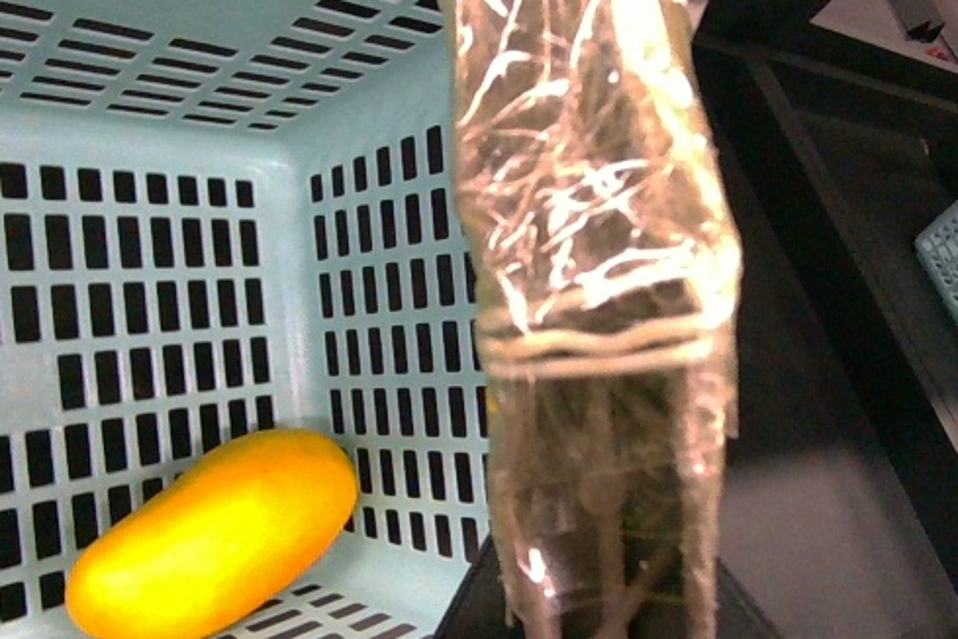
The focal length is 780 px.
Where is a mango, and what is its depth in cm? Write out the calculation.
Location: (259, 508)
Edges: (169, 486), (260, 604)
Span in pixels = √((260 − 169)² + (604 − 486)²) = 149 px
True span ≈ 5.3 cm
Distance from the camera = focal length × true span / span in pixels = 780 × 5.3 / 149 = 27.7 cm
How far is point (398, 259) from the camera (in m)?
0.312
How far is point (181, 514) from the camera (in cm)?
26.6
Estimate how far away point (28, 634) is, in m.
0.267
